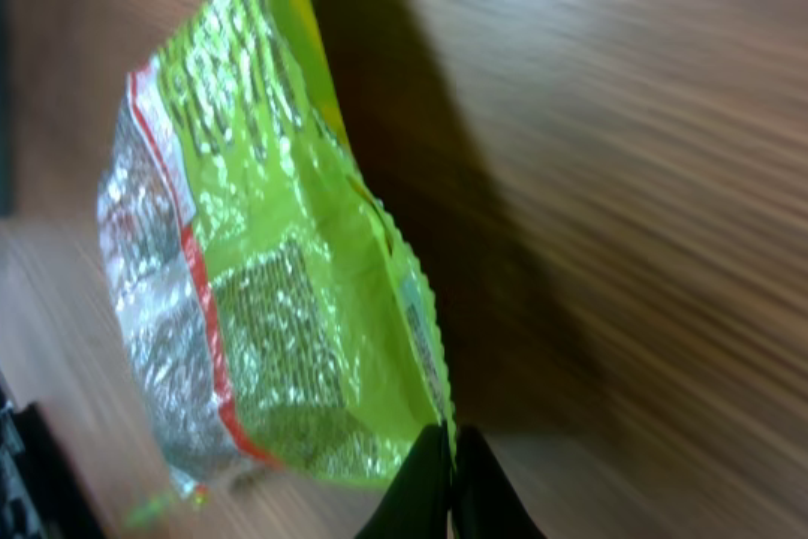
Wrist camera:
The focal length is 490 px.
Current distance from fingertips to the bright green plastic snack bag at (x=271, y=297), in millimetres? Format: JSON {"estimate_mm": 59}
